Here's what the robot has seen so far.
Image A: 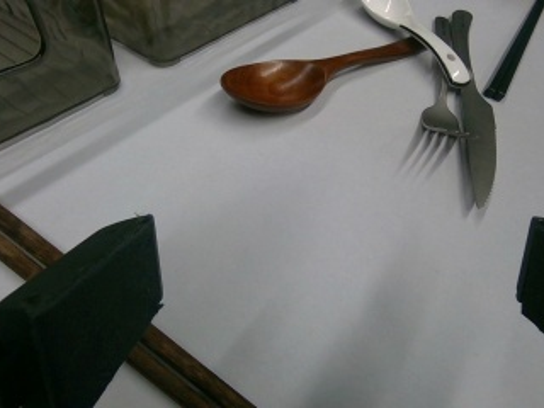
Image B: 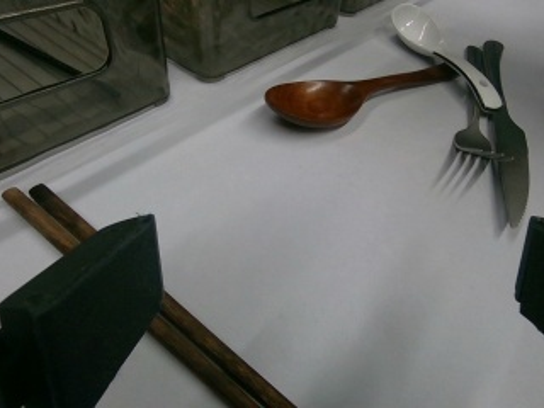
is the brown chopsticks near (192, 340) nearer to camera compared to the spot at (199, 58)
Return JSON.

{"value": true}

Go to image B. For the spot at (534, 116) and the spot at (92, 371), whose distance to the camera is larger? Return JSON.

{"value": "spot at (534, 116)"}

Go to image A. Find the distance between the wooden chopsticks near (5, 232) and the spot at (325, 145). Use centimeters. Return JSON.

{"value_cm": 14.4}

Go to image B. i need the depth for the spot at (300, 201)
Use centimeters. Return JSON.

{"value_cm": 17.9}

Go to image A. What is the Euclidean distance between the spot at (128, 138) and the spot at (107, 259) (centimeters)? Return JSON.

{"value_cm": 13.3}

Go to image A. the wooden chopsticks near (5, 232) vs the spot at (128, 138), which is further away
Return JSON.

{"value": "spot at (128, 138)"}

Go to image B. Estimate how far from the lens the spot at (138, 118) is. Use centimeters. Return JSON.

{"value_cm": 21.1}

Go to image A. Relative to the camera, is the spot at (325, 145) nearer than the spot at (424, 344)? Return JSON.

{"value": false}

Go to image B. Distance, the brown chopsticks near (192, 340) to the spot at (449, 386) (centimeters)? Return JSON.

{"value_cm": 9.3}

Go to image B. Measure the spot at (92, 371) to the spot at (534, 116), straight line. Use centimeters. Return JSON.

{"value_cm": 29.8}

